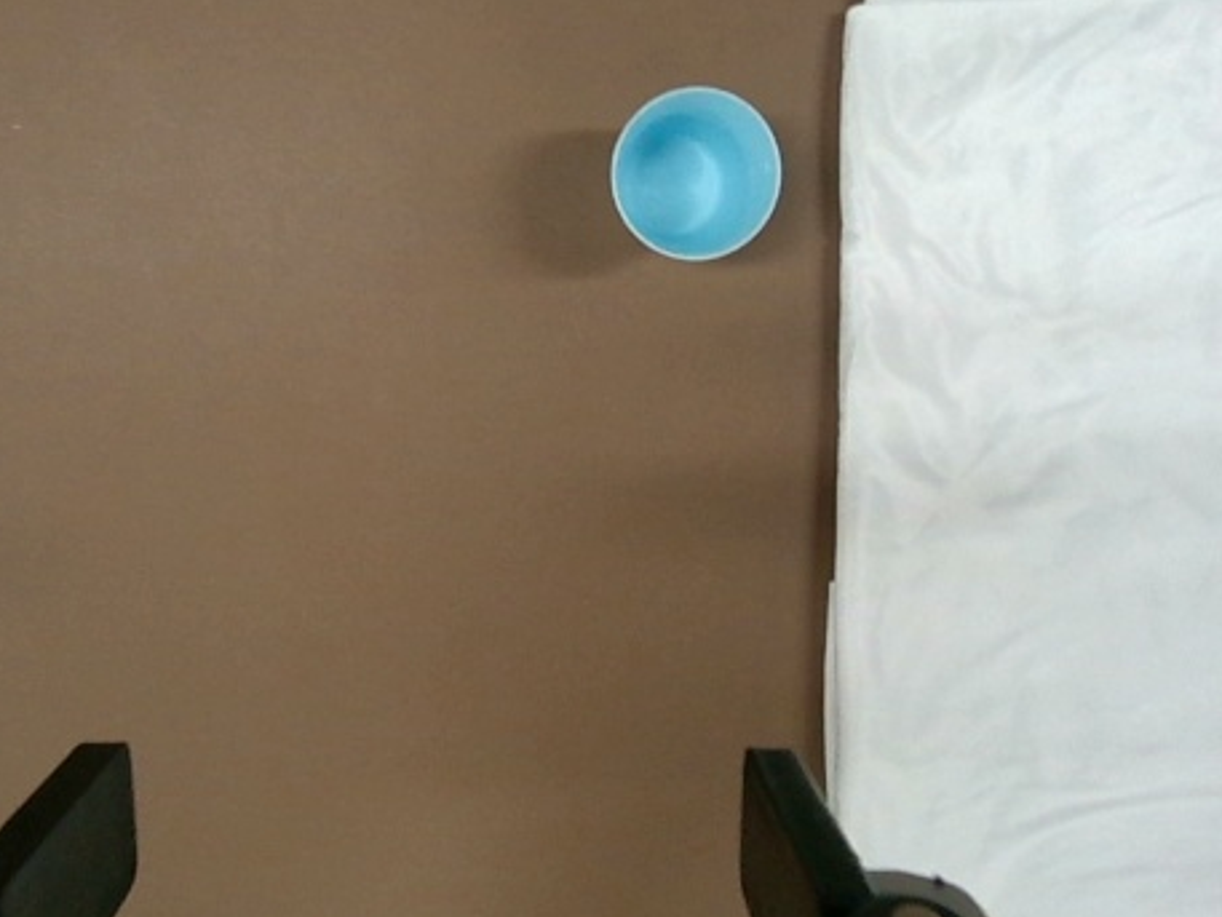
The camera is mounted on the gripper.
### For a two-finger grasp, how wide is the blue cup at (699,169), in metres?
I'd put it at 0.089m.

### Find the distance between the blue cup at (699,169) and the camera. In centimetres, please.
Roughly 54.3cm from the viewpoint.

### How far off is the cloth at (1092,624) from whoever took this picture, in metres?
The depth is 0.567m.

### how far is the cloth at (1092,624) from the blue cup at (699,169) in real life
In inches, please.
Approximately 13.0in.

